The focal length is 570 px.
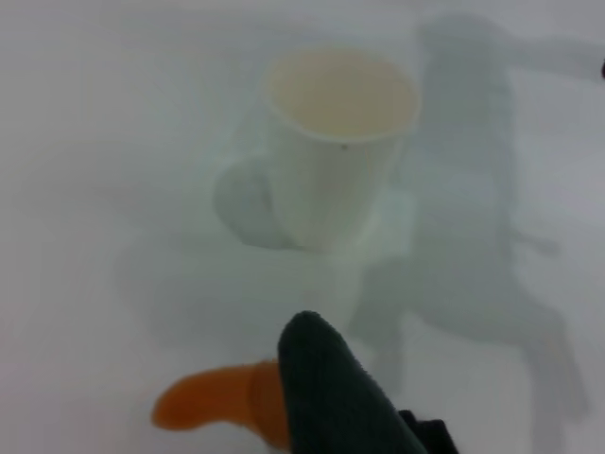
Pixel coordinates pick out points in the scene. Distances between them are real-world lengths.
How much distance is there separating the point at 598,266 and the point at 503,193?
0.211 ft

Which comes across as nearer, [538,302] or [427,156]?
[538,302]

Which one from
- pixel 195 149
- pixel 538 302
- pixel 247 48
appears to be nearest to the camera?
pixel 538 302

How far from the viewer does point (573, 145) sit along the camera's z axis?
37.8cm

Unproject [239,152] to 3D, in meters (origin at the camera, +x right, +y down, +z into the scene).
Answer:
(-0.034, -0.046, 0.342)

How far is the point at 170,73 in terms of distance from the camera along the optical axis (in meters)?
0.39

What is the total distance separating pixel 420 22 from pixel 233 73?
0.17m

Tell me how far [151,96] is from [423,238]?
19.4 centimetres

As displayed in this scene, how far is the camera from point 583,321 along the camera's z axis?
281mm

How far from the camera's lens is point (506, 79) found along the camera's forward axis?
16.74 inches

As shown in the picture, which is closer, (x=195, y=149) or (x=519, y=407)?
(x=519, y=407)

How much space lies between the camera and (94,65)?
0.39 metres

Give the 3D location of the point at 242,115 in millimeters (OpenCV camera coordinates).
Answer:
(-34, -72, 367)

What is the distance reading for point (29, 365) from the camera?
239 millimetres

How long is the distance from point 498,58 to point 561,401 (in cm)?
28.7

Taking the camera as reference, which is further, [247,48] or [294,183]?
[247,48]

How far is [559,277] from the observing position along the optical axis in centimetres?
29.9

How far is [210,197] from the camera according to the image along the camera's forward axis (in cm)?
31.5

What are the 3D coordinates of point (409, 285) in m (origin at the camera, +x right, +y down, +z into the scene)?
(0.056, 0.028, 0.286)

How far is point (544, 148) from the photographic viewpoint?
37.3 centimetres

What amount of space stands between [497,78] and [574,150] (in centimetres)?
8.5

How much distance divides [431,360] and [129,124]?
22.2 centimetres

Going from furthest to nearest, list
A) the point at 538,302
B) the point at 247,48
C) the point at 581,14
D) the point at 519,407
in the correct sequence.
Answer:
the point at 581,14 > the point at 247,48 > the point at 538,302 > the point at 519,407
